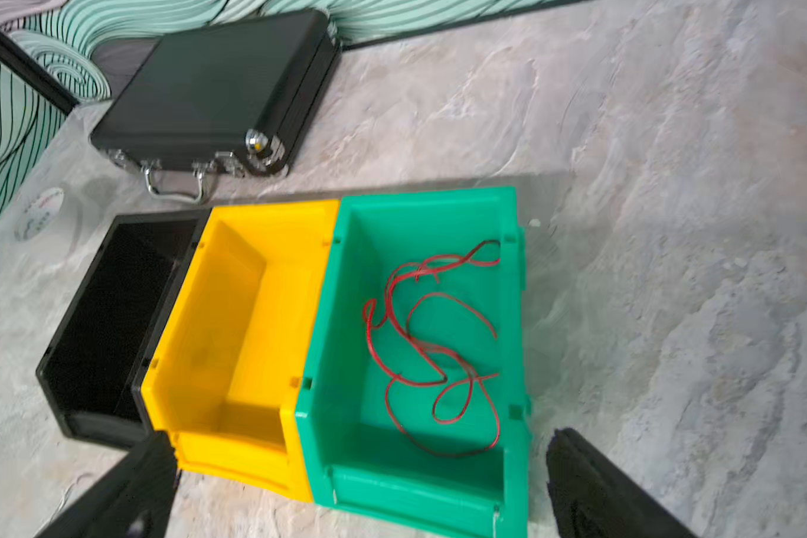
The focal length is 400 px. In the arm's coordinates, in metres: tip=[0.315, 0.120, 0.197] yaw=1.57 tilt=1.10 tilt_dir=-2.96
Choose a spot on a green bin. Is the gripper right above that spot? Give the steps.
Green bin: at (462, 498)
Where the gripper would land: (451, 486)
Offset right in the picture ≈ 0.005 m
Offset up in the picture ≈ -0.005 m
Picture right, in the arm's axes = (cos(yaw), sin(yaw)) = (cos(1.57), sin(1.57)) = (0.001, 1.000)
Picture up, in the arm's axes = (-sin(yaw), cos(yaw)) = (-1.000, 0.001)
Move = offset right × picture right + offset up × picture up = 0.005 × (0.001, 1.000) + (-0.005) × (-1.000, 0.001) = (0.005, 0.005) m
Goal = tip + move = (0.315, 0.120) + (0.005, 0.005) = (0.320, 0.125) m
Length of the move = √(0.005² + 0.005²) = 0.007 m
Lined up (within 0.02 m)? 0.007 < 0.02, so yes
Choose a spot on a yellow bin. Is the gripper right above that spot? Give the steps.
Yellow bin: at (222, 382)
Where the gripper would land: (451, 486)
Offset right in the picture ≈ -0.180 m
Offset up in the picture ≈ 0.073 m
Picture right, in the arm's axes = (cos(yaw), sin(yaw)) = (cos(1.57), sin(1.57)) = (0.001, 1.000)
Picture up, in the arm's axes = (-sin(yaw), cos(yaw)) = (-1.000, 0.001)
Move = offset right × picture right + offset up × picture up = -0.180 × (0.001, 1.000) + 0.073 × (-1.000, 0.001) = (-0.073, -0.180) m
Goal = tip + move = (0.315, 0.120) + (-0.073, -0.180) = (0.242, -0.060) m
Length of the move = √((-0.073)² + (-0.180)²) = 0.194 m
Lined up (within 0.02 m)? 0.194 ≥ 0.02, so no
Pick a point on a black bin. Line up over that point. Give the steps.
Black bin: at (104, 343)
Where the gripper would land: (451, 486)
Offset right in the picture ≈ -0.297 m
Offset up in the picture ≈ 0.111 m
Picture right, in the arm's axes = (cos(yaw), sin(yaw)) = (cos(1.57), sin(1.57)) = (0.001, 1.000)
Picture up, in the arm's axes = (-sin(yaw), cos(yaw)) = (-1.000, 0.001)
Move = offset right × picture right + offset up × picture up = -0.297 × (0.001, 1.000) + 0.111 × (-1.000, 0.001) = (-0.111, -0.297) m
Goal = tip + move = (0.315, 0.120) + (-0.111, -0.297) = (0.204, -0.177) m
Length of the move = √((-0.111)² + (-0.297)²) = 0.317 m
Lined up to begin with (within 0.02 m)? 0.317 ≥ 0.02, so no
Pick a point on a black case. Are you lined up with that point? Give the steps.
Black case: at (214, 107)
Where the gripper would land: (451, 486)
Offset right in the picture ≈ -0.211 m
Offset up in the picture ≈ 0.342 m
Picture right, in the arm's axes = (cos(yaw), sin(yaw)) = (cos(1.57), sin(1.57)) = (0.001, 1.000)
Picture up, in the arm's axes = (-sin(yaw), cos(yaw)) = (-1.000, 0.001)
Move = offset right × picture right + offset up × picture up = -0.211 × (0.001, 1.000) + 0.342 × (-1.000, 0.001) = (-0.342, -0.211) m
Goal = tip + move = (0.315, 0.120) + (-0.342, -0.211) = (-0.027, -0.091) m
Length of the move = √((-0.342)² + (-0.211)²) = 0.402 m
Lined up (within 0.02 m)? 0.402 ≥ 0.02, so no
